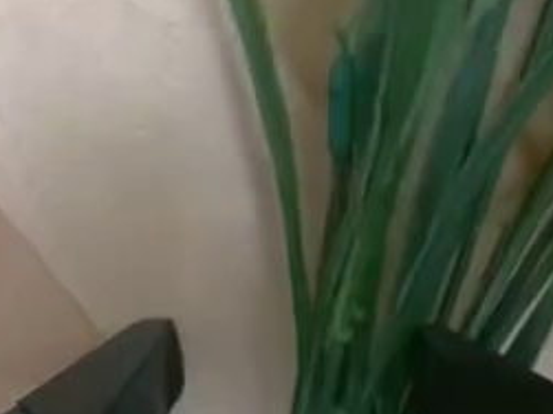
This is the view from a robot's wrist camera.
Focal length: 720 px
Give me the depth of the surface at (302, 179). It's about 108 mm away.
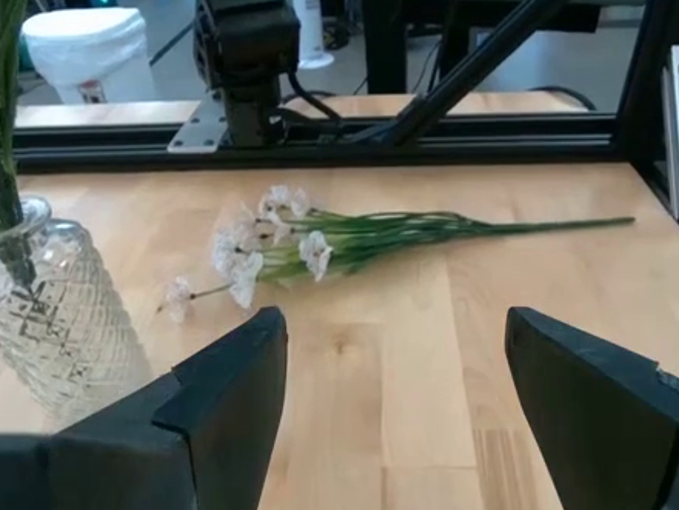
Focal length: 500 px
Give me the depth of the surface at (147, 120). It's about 614 mm away.
